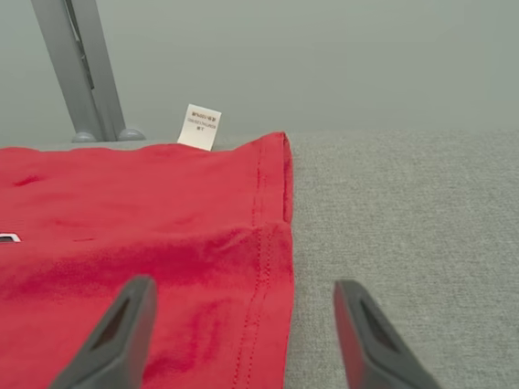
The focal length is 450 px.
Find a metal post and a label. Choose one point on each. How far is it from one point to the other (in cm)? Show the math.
Metal post: at (74, 28), depth ~ 57.9 cm
Label: at (199, 127), depth ~ 33.6 cm
Gap across the image ~ 26.7 cm
Depth gap = 57.9 - 33.6 = 24.3 cm
Total distance = sqrt(gap across the image**2 + depth gap**2) = sqrt(26.7**2 + 24.3**2) = 36.1 cm
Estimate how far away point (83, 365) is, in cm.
7.8
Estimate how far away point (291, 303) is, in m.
0.192
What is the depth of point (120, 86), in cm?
62.6
